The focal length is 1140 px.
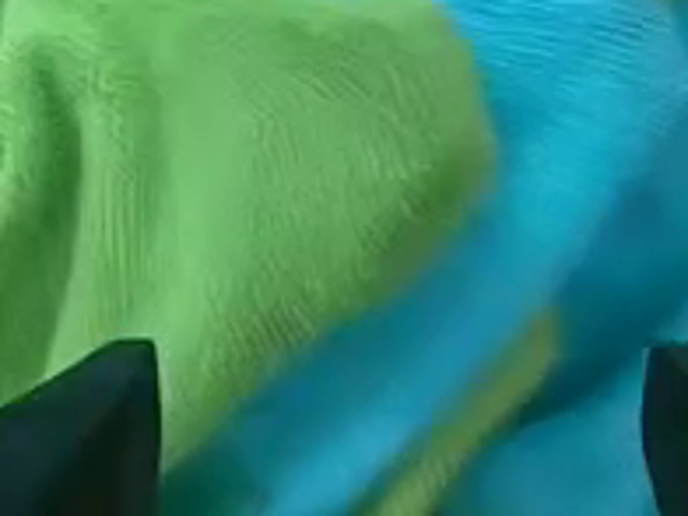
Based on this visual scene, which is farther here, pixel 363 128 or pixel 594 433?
pixel 594 433

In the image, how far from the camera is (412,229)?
0.165m

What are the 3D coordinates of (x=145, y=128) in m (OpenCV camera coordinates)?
(-0.030, -0.020, 0.171)

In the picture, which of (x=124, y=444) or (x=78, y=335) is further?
(x=78, y=335)

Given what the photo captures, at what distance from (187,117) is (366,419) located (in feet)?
0.179

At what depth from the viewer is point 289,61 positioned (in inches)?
6.41

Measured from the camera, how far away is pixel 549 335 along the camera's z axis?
0.641 feet

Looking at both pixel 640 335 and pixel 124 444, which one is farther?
pixel 640 335

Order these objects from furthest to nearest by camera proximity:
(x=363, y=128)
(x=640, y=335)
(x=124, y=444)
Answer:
(x=640, y=335)
(x=363, y=128)
(x=124, y=444)

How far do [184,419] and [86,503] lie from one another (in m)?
0.092

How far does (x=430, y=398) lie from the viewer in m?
0.180

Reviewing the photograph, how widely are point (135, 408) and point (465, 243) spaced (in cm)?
9.1

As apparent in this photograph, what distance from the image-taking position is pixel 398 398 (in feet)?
0.589

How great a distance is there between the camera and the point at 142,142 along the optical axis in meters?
0.170

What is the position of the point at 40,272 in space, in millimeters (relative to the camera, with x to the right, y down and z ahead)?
(-48, 2, 177)

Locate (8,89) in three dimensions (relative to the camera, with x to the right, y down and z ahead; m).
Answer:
(-0.053, -0.027, 0.177)

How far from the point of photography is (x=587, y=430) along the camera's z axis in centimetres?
21.4

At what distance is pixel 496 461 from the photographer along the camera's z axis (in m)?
0.212

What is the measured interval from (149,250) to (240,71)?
3.0 centimetres

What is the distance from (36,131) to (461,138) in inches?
2.61

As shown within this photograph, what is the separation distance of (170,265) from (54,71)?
0.037m

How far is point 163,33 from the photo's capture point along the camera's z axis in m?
0.171

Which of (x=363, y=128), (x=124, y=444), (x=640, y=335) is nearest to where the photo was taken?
(x=124, y=444)
